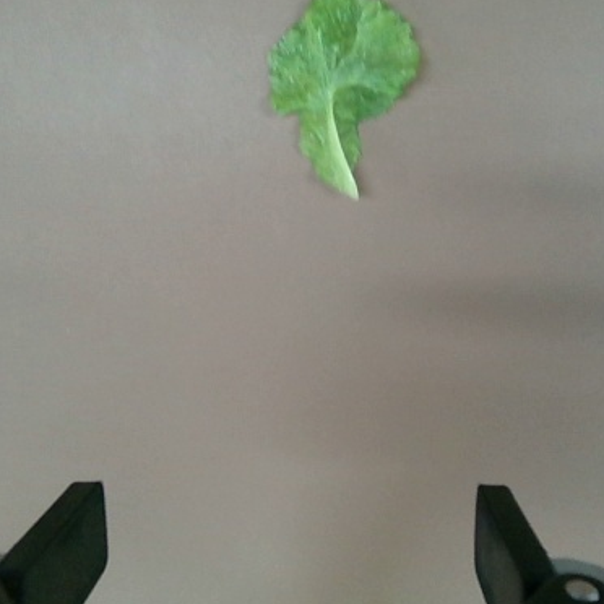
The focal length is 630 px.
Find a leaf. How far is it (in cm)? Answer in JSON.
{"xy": [345, 64], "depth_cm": 52.8}
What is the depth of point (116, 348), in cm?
61.4
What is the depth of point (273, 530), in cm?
65.6
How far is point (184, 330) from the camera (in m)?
0.607
